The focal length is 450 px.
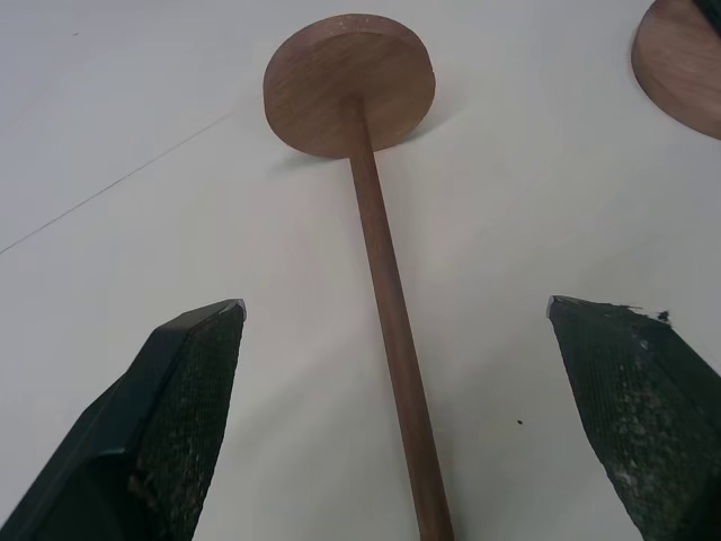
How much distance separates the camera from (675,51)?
0.24 m

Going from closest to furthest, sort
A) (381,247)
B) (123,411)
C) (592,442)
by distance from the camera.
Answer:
(123,411), (592,442), (381,247)

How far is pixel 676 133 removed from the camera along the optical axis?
236 mm

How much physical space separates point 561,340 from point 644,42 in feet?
0.79

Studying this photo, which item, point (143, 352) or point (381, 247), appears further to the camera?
point (381, 247)

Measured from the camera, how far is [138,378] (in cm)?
6.5

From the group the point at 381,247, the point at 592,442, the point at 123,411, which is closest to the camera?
the point at 123,411

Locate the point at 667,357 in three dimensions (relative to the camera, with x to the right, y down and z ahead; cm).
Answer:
(4.5, 1.3, 6.6)

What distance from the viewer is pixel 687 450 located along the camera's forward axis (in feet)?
0.20

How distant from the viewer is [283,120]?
0.22 m

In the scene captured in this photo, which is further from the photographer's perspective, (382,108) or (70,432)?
(382,108)

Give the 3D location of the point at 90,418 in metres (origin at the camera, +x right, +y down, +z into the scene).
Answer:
(-0.037, 0.020, 0.061)

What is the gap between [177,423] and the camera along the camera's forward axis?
0.219ft

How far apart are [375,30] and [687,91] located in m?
0.17

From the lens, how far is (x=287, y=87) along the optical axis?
0.21 metres

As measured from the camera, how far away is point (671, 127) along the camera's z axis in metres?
0.24

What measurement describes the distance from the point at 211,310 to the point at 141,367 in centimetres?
2.4

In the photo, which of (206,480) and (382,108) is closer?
(206,480)

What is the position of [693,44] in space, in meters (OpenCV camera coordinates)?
(0.181, -0.125, 0.243)

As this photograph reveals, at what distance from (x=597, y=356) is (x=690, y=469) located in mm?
24

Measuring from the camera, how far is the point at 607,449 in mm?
81

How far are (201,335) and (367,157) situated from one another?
151mm
